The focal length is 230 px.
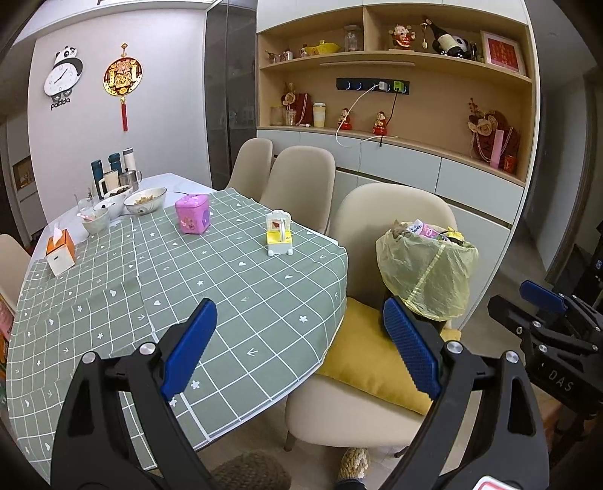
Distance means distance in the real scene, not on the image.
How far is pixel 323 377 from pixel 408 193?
1.869ft

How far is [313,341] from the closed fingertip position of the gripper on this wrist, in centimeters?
23.2

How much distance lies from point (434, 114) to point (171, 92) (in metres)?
2.134

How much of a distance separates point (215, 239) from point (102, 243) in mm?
406

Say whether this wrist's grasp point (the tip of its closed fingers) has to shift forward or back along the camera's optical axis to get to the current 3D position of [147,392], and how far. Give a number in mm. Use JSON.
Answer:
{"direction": "back", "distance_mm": 82}

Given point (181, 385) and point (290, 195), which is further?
point (290, 195)

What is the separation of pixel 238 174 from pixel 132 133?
1143 mm

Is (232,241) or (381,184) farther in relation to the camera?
(381,184)

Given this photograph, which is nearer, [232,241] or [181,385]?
[181,385]

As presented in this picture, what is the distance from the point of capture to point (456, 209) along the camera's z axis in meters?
0.867

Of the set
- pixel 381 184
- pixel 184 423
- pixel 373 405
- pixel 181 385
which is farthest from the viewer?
pixel 381 184

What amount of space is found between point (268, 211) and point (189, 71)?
6.574 ft

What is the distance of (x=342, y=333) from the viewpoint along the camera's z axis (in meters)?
0.580

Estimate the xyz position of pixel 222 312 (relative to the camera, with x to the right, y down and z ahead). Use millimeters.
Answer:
(-130, 122, 365)

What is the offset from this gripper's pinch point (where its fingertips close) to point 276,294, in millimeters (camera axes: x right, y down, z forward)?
(-42, 61, 277)

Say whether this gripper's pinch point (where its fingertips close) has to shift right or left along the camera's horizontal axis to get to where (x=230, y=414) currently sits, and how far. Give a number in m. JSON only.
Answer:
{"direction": "left", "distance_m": 0.085}

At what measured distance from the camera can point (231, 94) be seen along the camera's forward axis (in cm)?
156.4

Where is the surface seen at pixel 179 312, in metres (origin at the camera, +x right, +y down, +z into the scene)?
(-0.211, 0.127, 0.356)

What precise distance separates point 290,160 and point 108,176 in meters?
0.988

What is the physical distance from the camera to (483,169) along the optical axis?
2.339 feet

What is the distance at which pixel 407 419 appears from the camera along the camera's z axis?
1.396ft

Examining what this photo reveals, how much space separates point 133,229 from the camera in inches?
23.84

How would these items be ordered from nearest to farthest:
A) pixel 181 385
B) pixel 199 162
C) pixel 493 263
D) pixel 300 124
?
1. pixel 181 385
2. pixel 493 263
3. pixel 300 124
4. pixel 199 162

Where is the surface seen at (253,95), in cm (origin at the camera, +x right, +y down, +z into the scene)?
(-33.6, -106.1, 143.3)

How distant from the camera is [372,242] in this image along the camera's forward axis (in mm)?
630

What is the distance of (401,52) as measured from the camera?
28.51 inches

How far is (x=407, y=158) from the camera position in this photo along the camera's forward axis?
3.102 feet
